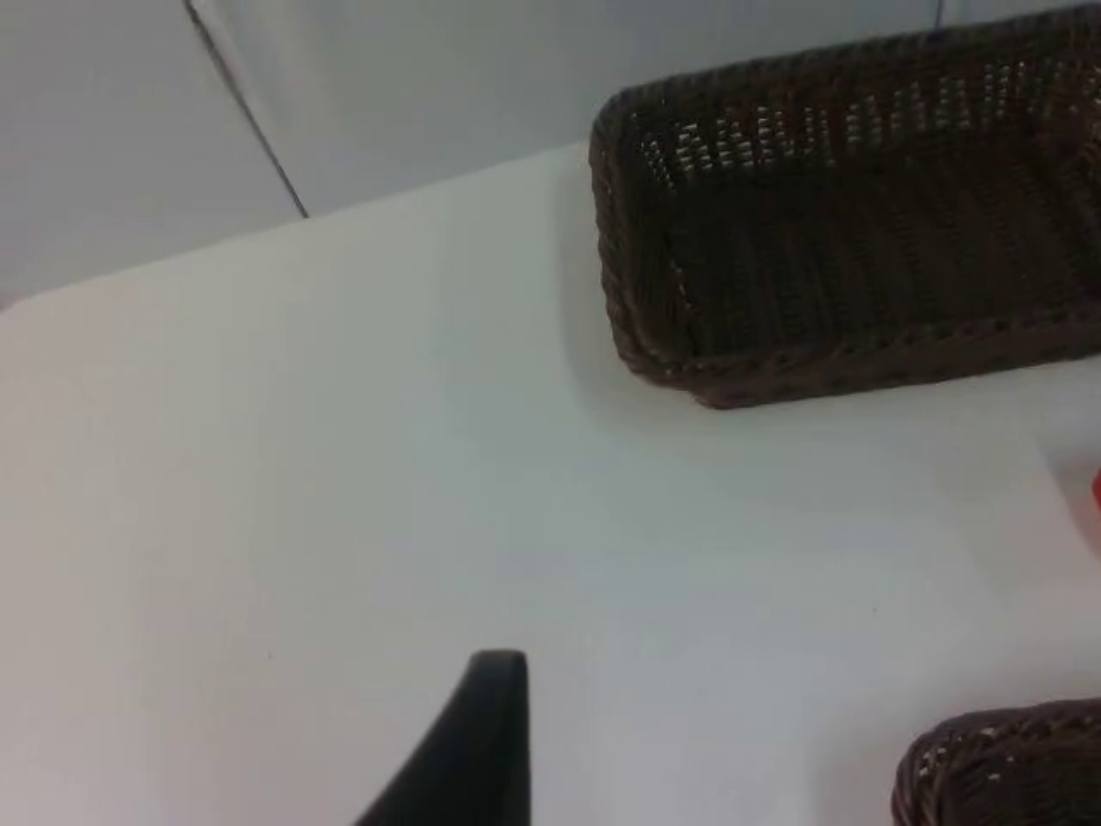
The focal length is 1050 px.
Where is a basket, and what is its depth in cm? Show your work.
Pixel: (866, 215)
Edge pixels: (835, 48), (890, 385)
Size in the image = sqrt((890 - 835)**2 + (385 - 48)**2) = 341 px
True size ~ 18.0 cm
Depth = focal length * true size / size in the image = 1050 * 18.0 / 341 = 55.4 cm
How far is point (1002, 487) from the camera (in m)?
0.490
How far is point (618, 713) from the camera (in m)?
0.465
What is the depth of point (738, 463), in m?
0.518
